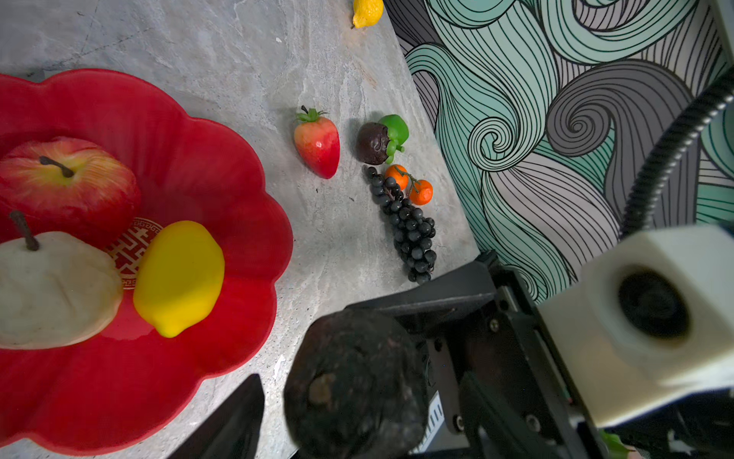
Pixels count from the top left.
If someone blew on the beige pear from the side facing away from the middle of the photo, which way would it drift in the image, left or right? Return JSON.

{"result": "right"}

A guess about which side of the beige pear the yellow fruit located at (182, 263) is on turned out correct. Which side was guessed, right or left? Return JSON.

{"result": "right"}

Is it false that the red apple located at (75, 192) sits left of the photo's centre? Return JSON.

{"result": "no"}

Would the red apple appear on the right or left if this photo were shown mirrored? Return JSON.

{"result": "right"}

